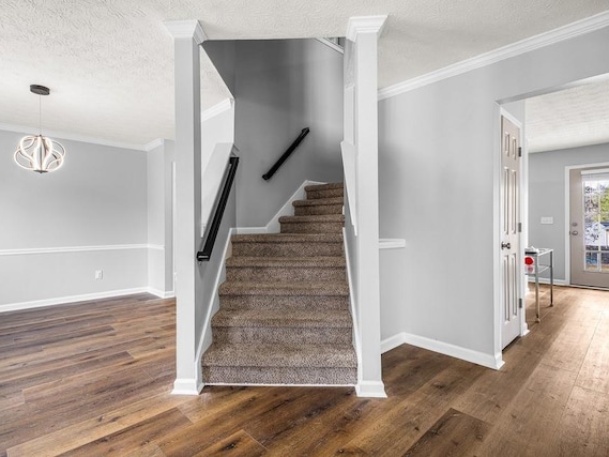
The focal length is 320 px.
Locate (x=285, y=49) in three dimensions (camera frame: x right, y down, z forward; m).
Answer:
(-0.24, -2.21, 3.95)

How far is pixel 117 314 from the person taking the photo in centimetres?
389

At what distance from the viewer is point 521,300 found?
10.4 ft

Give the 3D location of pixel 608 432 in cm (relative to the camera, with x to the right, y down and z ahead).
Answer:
(158, 106, 172)

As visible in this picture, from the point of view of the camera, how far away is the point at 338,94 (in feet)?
15.0

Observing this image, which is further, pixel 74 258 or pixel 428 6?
pixel 74 258

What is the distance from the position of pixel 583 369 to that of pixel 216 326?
9.03 ft

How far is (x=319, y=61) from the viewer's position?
14.3ft

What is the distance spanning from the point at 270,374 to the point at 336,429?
1.99 feet

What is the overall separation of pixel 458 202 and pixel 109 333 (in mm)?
3553

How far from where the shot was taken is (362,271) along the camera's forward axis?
2.07m

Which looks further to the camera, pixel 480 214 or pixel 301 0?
pixel 480 214

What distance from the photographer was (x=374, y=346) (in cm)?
207

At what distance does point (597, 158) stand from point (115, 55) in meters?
6.96

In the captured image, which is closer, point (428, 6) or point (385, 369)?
point (428, 6)

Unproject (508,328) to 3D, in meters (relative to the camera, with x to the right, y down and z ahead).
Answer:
(1.81, 0.89, 2.91)

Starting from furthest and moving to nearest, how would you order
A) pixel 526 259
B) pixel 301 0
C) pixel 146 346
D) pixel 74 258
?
1. pixel 74 258
2. pixel 526 259
3. pixel 146 346
4. pixel 301 0

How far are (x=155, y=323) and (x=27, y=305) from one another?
209cm

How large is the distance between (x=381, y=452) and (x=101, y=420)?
1537 millimetres

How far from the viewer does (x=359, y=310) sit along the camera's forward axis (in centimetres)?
214

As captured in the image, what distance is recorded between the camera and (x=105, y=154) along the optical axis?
479 centimetres

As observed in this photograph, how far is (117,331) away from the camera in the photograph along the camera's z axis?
10.7 feet

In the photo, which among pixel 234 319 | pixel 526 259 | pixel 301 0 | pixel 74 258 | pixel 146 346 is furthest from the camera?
pixel 74 258
